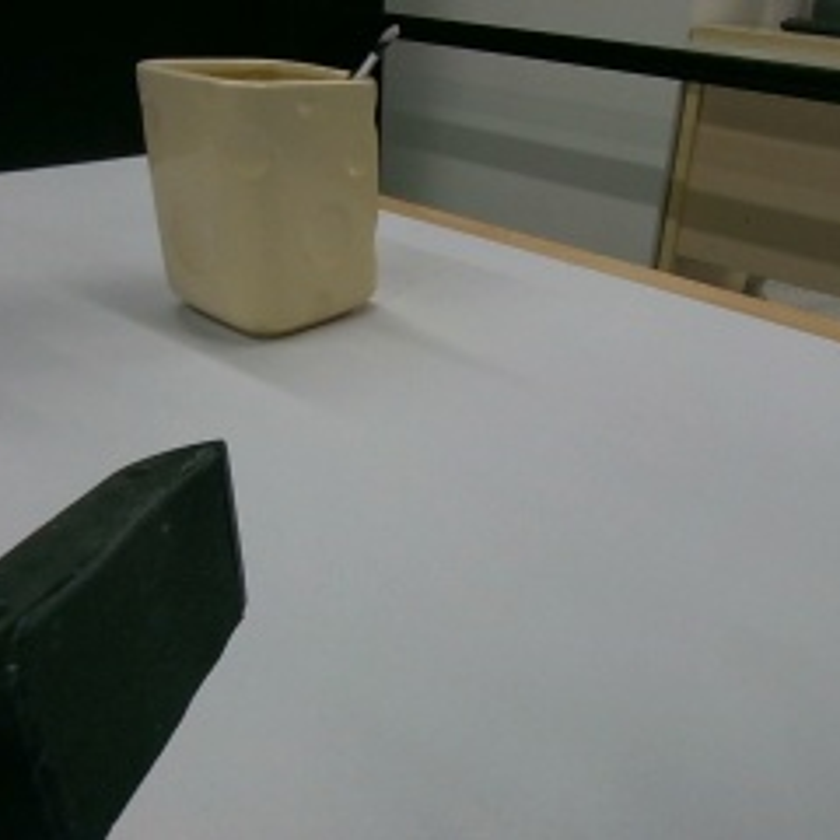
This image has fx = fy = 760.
- the squat cream-yellow square cup near (260, 131) real width: 97 mm.
- distance from camera to the squat cream-yellow square cup near (260, 131): 300 mm.
